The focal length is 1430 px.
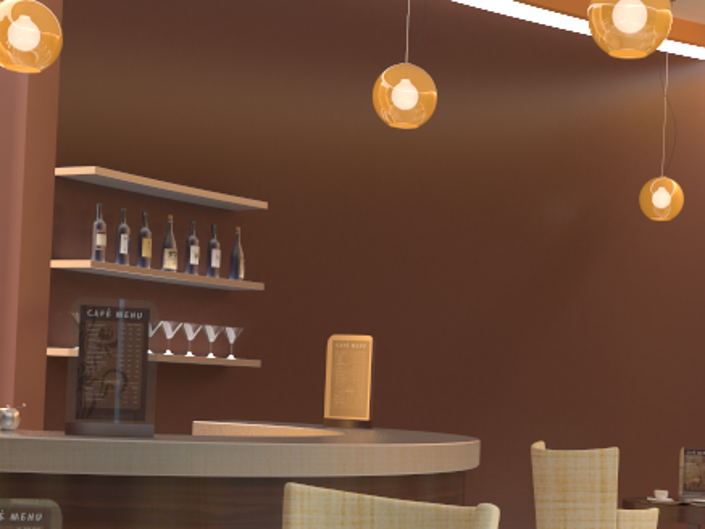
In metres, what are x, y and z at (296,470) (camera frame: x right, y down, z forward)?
(-0.17, 0.62, 4.35)

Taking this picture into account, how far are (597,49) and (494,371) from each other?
7.90 ft

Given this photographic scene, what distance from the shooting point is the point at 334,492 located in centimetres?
380

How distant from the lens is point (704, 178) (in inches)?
408

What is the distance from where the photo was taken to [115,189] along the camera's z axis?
7.50 metres

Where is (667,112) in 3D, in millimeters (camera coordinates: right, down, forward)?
(2262, -1104, 10242)

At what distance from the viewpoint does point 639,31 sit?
16.2ft

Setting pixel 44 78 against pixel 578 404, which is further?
pixel 578 404

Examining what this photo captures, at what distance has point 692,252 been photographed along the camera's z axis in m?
10.3

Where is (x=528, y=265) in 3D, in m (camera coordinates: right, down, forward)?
(1.18, 0.00, 9.60)

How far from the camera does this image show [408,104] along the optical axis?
6.58 meters

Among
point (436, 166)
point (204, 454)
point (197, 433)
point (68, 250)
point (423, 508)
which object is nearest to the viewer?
point (423, 508)

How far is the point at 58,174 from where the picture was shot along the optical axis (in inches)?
281

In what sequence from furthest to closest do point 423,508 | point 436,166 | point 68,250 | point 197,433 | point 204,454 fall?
point 436,166 → point 68,250 → point 197,433 → point 204,454 → point 423,508

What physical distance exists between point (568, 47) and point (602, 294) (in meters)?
1.71

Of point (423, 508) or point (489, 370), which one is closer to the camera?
point (423, 508)

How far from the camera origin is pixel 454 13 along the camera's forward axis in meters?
9.36

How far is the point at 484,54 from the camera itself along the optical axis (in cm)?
949

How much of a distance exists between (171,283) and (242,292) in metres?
0.54

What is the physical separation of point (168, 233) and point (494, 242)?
2.64 meters

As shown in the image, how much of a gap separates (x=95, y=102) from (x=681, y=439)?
5002 mm

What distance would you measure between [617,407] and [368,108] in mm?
2802

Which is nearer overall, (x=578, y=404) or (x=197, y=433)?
(x=197, y=433)
